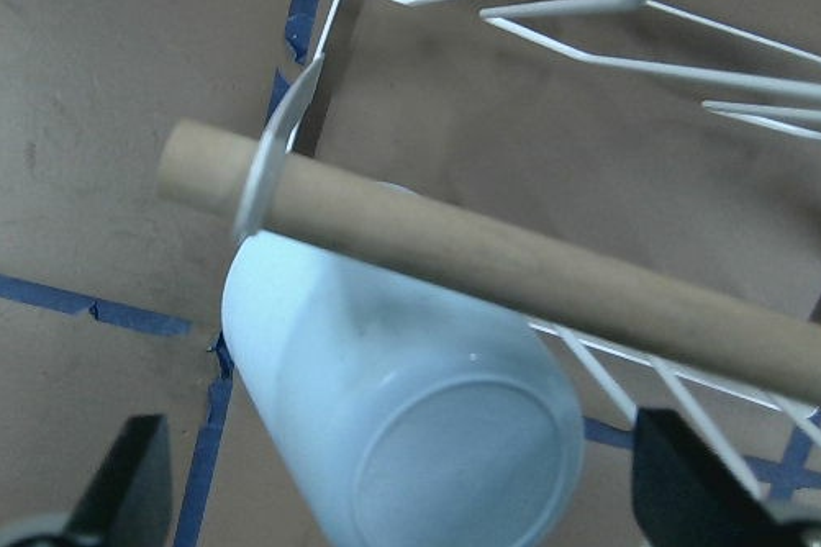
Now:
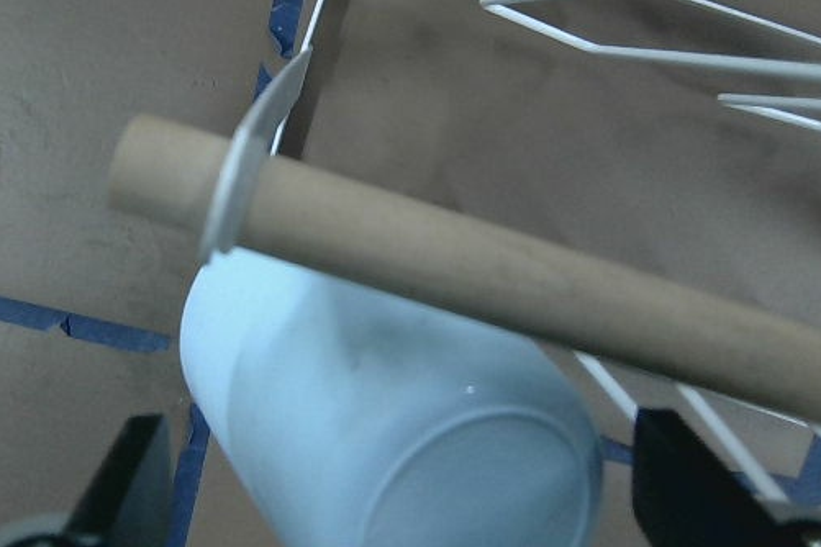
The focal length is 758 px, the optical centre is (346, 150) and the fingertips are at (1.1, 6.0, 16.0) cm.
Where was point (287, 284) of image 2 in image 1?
[306, 263]
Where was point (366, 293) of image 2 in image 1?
[374, 272]
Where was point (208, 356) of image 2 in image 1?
[243, 321]
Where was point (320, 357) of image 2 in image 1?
[332, 326]
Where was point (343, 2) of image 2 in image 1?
[353, 13]
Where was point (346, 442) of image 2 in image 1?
[350, 397]
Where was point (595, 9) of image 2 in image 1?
[588, 21]
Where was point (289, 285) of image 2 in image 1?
[307, 264]
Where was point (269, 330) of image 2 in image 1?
[291, 302]
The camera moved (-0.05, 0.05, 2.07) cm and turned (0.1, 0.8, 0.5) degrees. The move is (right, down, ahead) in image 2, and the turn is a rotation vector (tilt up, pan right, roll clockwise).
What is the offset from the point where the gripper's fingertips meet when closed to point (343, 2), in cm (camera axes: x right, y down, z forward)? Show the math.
Same point in image 1: (353, 13)
Lens distortion: small
Corrected for the turn = (353, 13) rotated by (-0.1, -0.8, -0.5) degrees = (341, 14)
Disparity in y = 14 − 2 = 12 px
Pixels from centre = 14 − 150 = -136 px
Depth = (focal length × move down − pixels from centre × move ahead) / disparity = (758 × 0.05 − (-136) × 2.07) / 12 = (37.9 − (-281.52)) / 12 = 319.42 / 12 = 26.6 cm
Right of the camera = (x − centre x) × depth / focal length = (343 − 346) × 26.6 / 758 = -0.1 cm
Down from the camera = (y − centre y) × depth / focal length = (2 − 150) × 26.6 / 758 = -5.2 cm
From the fingertips = (right, down, depth) − fingertips = (-0.1, -5.2, 26.6) − (1.1, 6.0, 16.0) = (-1.2, -11.2, 10.6) cm
Between the fingers? no
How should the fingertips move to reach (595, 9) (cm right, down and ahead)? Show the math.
Same point in image 1: (588, 21)
Lens distortion: small
Corrected for the turn = (588, 21) rotated by (-0.1, -0.8, -0.5) degrees = (575, 21)
Disparity in x = 575 − 595 = -20 px
Pixels from centre = 575 − 346 = 229 px
Depth = (focal length × move right − pixels from centre × move ahead) / disparity = (758 × (-0.05) − 229 × 2.07) / (-20) = (-37.9 − 474.03) / (-20) = -511.93 / (-20) = 25.6 cm
Right of the camera = (x − centre x) × depth / focal length = (595 − 346) × 25.6 / 758 = 8.4 cm
Down from the camera = (y − centre y) × depth / focal length = (9 − 150) × 25.6 / 758 = -4.8 cm
From the fingertips = (right, down, depth) − fingertips = (8.4, -4.8, 25.6) − (1.1, 6.0, 16.0) = (7.3, -10.8, 9.6) cm
Between the fingers? no
